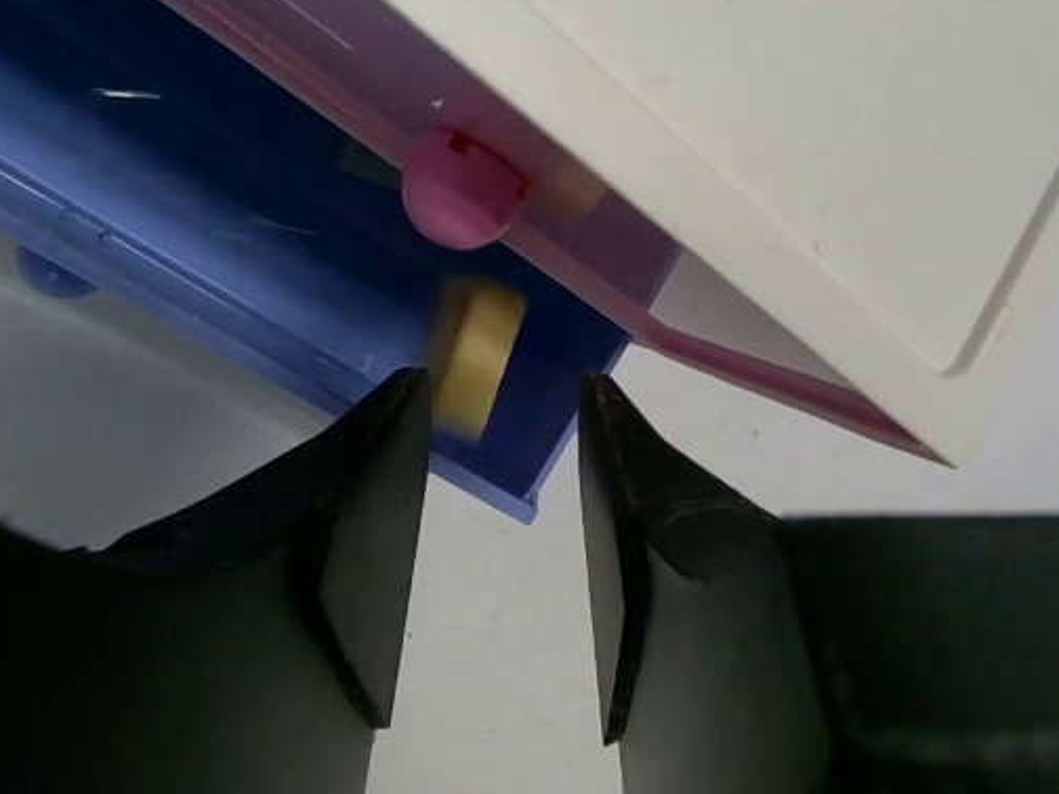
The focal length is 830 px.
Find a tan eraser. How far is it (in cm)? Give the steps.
Pixel: (480, 349)
Opposite edges: (445, 431), (490, 280)
Apparent span = √((490 − 445)² + (431 − 280)²) = 158 px
Actual span ≈ 3.0 cm
Depth = focal length × actual span / apparent span = 830 × 3.0 / 158 = 15.8 cm
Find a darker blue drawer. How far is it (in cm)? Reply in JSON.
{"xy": [148, 206], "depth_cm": 21.6}
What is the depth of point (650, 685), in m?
0.066
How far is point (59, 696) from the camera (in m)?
0.044
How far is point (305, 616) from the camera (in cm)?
7.6
